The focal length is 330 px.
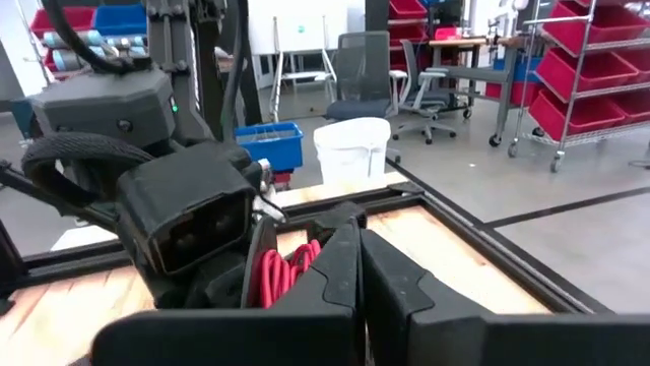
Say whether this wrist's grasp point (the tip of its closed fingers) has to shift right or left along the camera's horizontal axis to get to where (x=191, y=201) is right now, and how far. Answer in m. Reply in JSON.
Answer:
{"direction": "left", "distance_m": 0.070}

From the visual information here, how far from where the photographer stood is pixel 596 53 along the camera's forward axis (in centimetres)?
255.8

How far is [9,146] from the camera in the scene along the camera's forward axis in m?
3.290

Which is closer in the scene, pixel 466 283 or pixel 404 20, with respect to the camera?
pixel 466 283

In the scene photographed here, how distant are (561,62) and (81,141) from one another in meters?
3.208

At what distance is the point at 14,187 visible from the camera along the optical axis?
18.22 inches

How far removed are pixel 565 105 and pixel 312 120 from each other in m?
2.684

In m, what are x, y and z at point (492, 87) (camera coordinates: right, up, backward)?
(1.714, 1.001, -3.382)

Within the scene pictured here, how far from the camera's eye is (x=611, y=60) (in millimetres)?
2602

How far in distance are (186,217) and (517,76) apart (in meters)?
3.578

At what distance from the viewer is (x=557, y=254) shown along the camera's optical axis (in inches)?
67.01

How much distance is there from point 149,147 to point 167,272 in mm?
70

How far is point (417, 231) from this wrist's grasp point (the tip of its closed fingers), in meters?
0.518

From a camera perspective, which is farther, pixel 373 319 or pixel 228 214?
pixel 228 214

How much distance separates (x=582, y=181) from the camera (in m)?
2.442

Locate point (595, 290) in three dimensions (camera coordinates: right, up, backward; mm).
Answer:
(1212, -475, -1465)

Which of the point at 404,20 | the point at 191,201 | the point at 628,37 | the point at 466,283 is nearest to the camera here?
the point at 191,201

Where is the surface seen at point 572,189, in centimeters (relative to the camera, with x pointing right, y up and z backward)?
(176.5, -3.5, -233.7)

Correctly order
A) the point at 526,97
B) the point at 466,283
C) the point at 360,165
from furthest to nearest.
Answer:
the point at 526,97, the point at 360,165, the point at 466,283

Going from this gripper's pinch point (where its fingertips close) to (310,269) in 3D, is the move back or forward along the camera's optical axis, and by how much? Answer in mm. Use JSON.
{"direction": "back", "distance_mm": 35}

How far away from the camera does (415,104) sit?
3466 millimetres

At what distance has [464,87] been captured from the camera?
12.336ft

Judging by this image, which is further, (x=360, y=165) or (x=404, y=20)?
(x=404, y=20)

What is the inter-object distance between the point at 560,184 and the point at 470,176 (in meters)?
0.621

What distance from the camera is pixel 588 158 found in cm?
282.8

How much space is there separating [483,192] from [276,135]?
60.78 inches

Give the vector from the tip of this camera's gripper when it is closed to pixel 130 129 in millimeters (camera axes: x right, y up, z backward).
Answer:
(-111, 47, -58)
